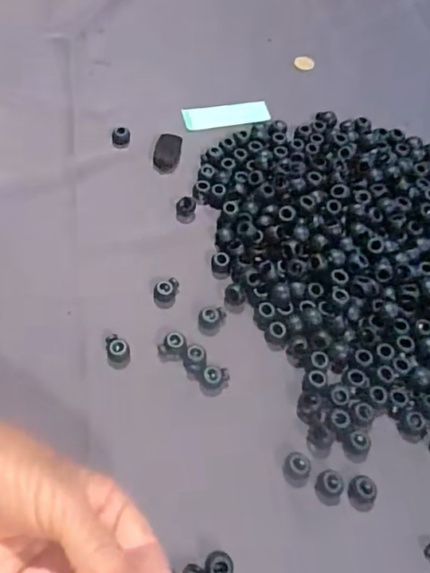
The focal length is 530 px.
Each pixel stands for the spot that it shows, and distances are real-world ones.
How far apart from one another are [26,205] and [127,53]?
0.294 metres

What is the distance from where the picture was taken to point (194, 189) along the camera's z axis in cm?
43.6

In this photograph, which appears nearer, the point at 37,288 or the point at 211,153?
the point at 37,288

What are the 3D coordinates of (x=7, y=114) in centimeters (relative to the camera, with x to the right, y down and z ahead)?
(-19.4, -16.1, 47.0)

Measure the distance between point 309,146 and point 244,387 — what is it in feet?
0.703

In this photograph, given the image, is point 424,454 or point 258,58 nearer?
point 424,454

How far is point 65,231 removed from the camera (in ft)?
1.332

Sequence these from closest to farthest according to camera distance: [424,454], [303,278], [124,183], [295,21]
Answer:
[424,454] → [303,278] → [124,183] → [295,21]

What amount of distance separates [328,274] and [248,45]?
38.3cm

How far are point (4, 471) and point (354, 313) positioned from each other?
258mm

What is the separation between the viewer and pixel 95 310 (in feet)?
1.240

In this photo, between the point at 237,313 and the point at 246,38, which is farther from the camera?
the point at 246,38

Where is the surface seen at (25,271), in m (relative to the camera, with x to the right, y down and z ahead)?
(-0.143, -0.011, 0.382)

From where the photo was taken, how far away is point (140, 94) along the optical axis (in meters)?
0.640

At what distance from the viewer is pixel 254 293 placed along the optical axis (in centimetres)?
39.0

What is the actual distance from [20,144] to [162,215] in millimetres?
147

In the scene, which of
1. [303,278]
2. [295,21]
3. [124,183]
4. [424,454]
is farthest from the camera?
[295,21]

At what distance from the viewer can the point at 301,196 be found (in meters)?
0.424

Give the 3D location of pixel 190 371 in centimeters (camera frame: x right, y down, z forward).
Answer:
(-1.8, 5.7, 35.9)

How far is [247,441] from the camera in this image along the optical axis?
1.338 ft

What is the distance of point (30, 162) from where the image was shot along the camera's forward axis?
43.9 centimetres

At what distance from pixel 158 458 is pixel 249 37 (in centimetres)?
50.1

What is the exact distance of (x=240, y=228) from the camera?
1.336 ft
